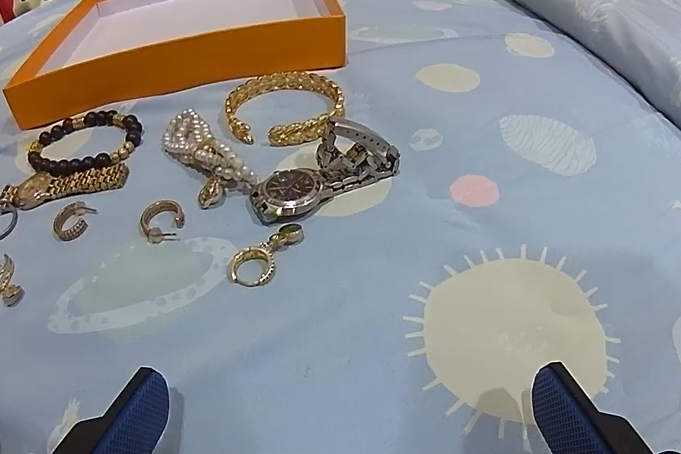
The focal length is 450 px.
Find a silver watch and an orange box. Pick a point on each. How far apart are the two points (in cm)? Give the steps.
Silver watch: pixel (294, 193), depth ≈ 16.6 cm
Orange box: pixel (249, 14), depth ≈ 30.9 cm
Difference across the image ≈ 16.8 cm
Depth difference = 30.9 − 16.6 = 14.3 cm
Distance = √(difference across the image² + depth difference²) = √(16.8² + 14.3²) = 22.1 cm
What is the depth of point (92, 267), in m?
0.15
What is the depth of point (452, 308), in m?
0.14
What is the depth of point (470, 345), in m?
0.13
